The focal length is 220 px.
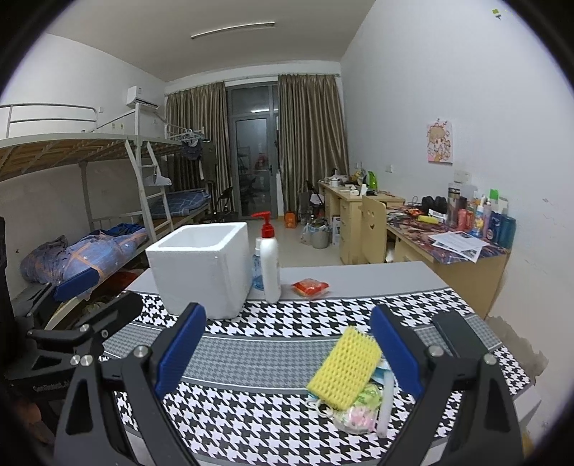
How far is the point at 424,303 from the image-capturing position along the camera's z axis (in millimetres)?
427

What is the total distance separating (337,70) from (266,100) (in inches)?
58.46

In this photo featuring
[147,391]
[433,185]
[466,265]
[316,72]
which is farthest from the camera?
[316,72]

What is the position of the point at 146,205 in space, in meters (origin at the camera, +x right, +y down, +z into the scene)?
(-1.248, -0.350, 1.650)

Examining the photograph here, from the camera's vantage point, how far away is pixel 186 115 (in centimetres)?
331.5

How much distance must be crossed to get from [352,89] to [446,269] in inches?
130.94

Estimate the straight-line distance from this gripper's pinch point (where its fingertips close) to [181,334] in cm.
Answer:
6.6

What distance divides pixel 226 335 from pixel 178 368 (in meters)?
0.341

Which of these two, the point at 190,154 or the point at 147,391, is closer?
the point at 147,391

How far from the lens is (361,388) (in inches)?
8.99

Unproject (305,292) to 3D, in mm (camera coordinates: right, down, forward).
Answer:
(40, 108, 490)

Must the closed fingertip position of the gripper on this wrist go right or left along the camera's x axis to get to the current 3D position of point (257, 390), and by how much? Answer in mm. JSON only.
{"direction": "left", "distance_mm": 45}

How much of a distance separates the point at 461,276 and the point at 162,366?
96.4cm

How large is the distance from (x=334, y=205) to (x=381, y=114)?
1.282 m

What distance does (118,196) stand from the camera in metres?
2.357

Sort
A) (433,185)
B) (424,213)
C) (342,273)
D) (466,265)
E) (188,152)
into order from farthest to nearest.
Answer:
1. (188,152)
2. (433,185)
3. (424,213)
4. (466,265)
5. (342,273)

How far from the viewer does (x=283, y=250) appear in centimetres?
275.4

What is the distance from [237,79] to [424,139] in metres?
3.490

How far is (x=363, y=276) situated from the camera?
573mm

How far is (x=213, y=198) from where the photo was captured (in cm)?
380.7

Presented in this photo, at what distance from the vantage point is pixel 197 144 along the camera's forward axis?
2.712 meters

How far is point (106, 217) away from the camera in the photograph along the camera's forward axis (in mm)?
1840

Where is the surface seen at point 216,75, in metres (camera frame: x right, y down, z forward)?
(-1.340, -3.180, 3.079)

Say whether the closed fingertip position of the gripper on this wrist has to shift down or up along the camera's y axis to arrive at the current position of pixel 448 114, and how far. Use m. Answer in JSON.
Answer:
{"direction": "up", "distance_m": 0.902}

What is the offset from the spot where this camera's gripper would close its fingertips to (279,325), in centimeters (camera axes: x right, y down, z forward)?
(-1.7, 12.2, 28.2)

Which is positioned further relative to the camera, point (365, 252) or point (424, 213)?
point (365, 252)

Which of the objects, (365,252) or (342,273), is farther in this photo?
(365,252)
